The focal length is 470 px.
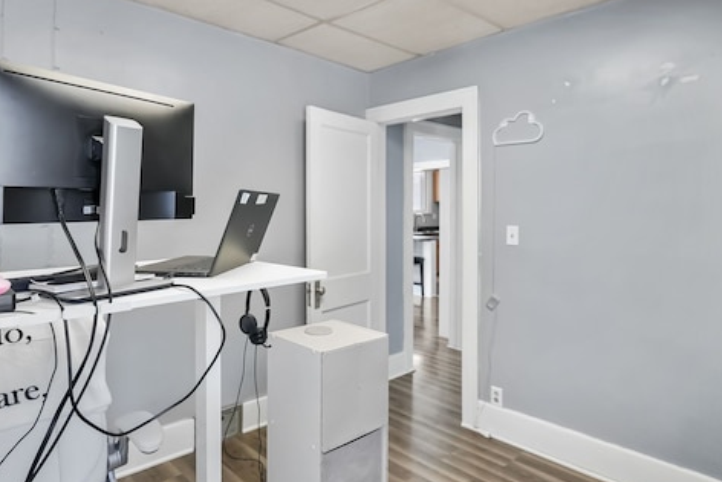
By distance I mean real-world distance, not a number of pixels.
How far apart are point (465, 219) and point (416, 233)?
15.5ft

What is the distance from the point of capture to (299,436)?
4.94ft

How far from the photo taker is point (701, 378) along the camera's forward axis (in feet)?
7.31

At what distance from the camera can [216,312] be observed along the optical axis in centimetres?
139

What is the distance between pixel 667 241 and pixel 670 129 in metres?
0.51

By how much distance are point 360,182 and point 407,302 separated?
3.85 feet

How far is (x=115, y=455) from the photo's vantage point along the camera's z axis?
1359 mm

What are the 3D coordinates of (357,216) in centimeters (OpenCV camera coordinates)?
(-3, -17, 333)

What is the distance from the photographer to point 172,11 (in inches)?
94.5

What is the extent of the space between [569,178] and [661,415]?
1.22 m

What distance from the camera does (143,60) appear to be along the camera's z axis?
2322 mm

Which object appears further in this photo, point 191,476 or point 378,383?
point 191,476

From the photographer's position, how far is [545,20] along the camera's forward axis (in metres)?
2.62

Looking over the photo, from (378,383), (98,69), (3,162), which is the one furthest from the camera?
(98,69)

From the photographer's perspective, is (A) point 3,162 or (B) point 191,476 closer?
(A) point 3,162

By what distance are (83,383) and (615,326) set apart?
2365 millimetres

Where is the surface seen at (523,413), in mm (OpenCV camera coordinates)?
(922, 987, 2771)

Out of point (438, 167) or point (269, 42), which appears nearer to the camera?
point (269, 42)

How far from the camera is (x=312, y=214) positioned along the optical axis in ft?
9.82

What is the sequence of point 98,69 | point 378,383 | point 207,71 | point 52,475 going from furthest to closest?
1. point 207,71
2. point 98,69
3. point 378,383
4. point 52,475

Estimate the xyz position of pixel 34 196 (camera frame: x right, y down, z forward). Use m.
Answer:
(-0.76, -0.10, 1.05)

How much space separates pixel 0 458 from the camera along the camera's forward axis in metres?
1.21

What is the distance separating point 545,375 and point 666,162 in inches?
48.9
